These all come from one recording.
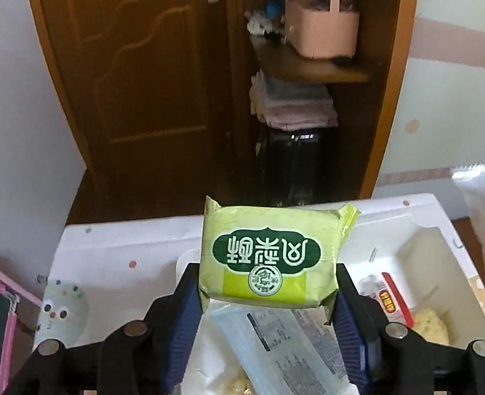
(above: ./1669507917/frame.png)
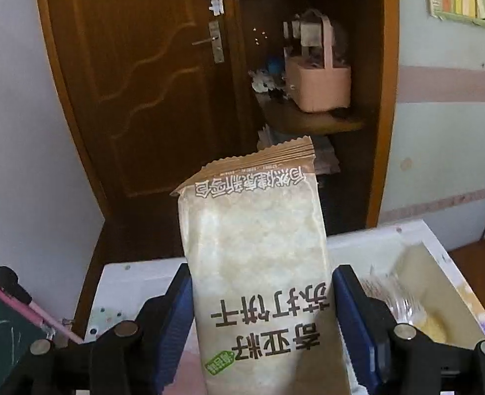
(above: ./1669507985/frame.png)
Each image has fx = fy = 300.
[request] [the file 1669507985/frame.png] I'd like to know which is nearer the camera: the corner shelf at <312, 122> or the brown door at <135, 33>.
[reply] the corner shelf
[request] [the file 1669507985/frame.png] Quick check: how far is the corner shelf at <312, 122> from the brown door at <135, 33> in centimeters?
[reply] 88.7cm
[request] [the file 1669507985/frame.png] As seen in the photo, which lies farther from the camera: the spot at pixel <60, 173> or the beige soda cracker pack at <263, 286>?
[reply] the spot at pixel <60, 173>
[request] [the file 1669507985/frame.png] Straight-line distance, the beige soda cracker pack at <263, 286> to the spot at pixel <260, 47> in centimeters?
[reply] 132.1cm
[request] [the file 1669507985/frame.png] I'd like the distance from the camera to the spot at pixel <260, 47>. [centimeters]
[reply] 123.0cm
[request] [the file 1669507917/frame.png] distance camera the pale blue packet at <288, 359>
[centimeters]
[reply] 26.0cm
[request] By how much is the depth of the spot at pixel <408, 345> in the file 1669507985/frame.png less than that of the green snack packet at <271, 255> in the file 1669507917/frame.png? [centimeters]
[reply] 4.1cm
